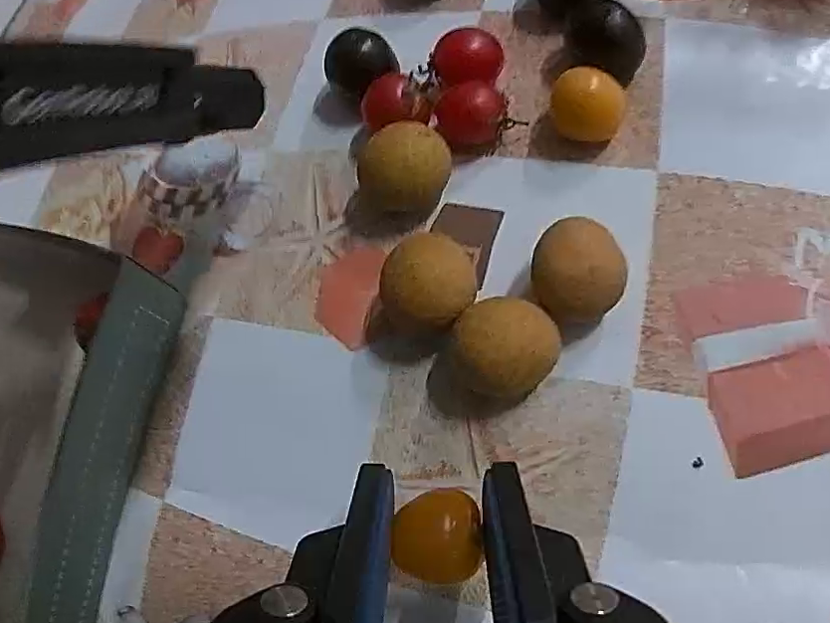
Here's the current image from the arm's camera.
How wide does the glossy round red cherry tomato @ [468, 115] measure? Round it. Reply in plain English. That'd be about 2 centimeters.
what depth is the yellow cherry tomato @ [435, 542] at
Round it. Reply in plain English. Its depth is about 11 centimeters.
